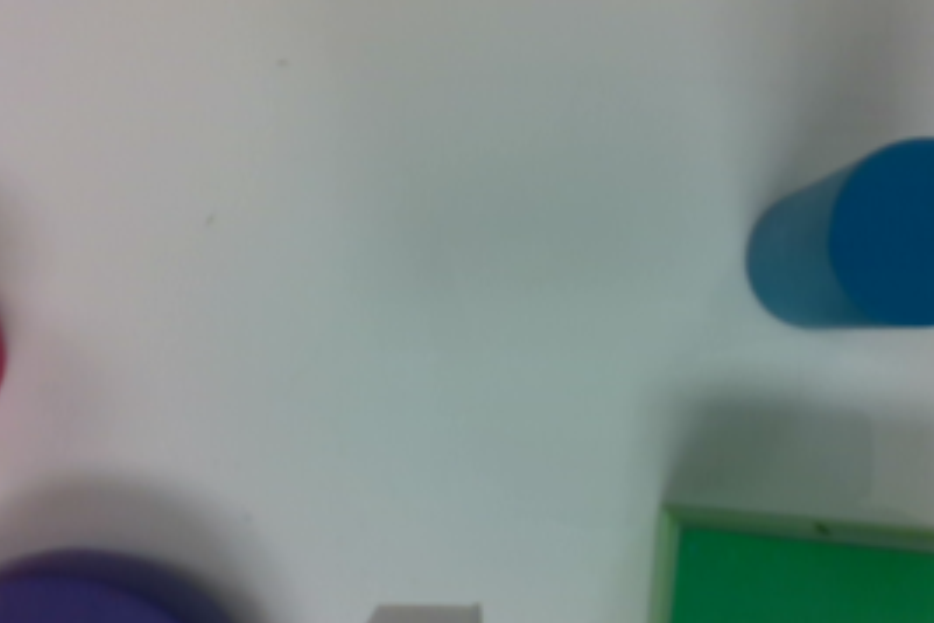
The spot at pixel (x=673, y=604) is 3.0 cm above the table.
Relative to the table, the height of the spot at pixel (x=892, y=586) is 3.0 cm.
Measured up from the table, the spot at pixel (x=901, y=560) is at 3.0 cm.
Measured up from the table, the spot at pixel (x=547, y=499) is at 0.0 cm.
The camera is 22.0 cm above the table.
